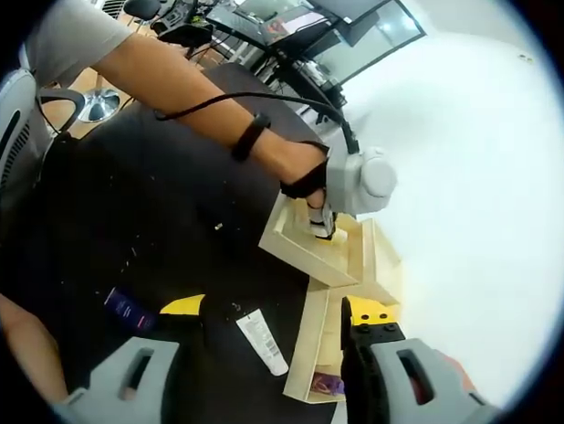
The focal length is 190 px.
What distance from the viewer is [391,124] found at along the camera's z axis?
80.2cm

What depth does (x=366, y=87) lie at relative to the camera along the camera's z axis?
4.451 feet

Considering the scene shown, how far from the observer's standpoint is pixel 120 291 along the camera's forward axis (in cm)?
14.7

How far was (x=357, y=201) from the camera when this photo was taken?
19.0 cm

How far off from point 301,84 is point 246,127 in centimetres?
118.7

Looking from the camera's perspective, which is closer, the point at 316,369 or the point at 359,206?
the point at 359,206

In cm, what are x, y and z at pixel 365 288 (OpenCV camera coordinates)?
(14.2, 12.9, 28.9)

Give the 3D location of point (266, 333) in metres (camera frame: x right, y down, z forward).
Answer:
(-0.023, 0.184, 0.250)

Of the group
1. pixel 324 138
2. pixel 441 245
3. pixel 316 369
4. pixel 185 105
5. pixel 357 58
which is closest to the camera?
pixel 185 105

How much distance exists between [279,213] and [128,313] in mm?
225

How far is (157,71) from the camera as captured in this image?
0.131m

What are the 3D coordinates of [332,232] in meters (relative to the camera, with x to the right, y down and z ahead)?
(0.077, 0.031, 0.286)

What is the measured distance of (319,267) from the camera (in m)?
0.268

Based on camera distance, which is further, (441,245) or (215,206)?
(441,245)

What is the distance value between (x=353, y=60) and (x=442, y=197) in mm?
2200

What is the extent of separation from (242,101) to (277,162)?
1.149ft

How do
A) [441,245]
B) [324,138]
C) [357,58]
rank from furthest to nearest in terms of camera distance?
[357,58] → [324,138] → [441,245]

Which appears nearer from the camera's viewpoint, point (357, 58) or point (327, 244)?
point (327, 244)

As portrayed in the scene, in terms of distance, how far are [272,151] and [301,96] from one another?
1.226 meters

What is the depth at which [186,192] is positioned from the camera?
0.853 ft

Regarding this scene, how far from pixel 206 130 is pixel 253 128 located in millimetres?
52

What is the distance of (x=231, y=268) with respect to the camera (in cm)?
26.9

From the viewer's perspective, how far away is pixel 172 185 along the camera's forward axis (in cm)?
24.8
